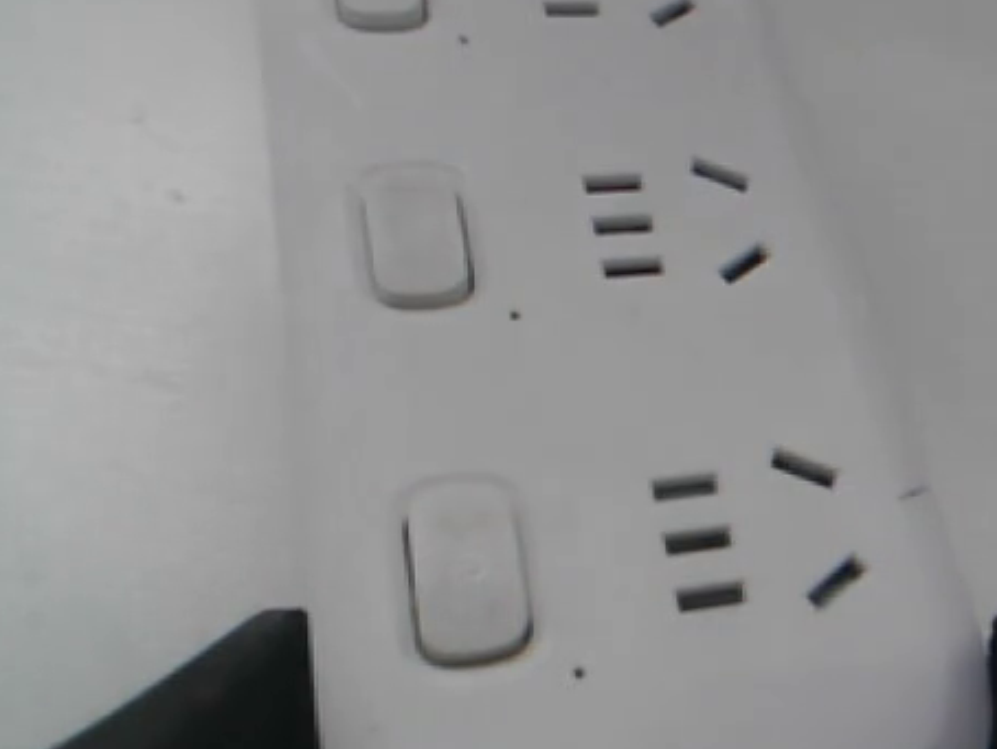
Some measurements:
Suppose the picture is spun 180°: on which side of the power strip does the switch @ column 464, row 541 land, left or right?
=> right
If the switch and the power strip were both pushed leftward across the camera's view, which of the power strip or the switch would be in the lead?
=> the switch
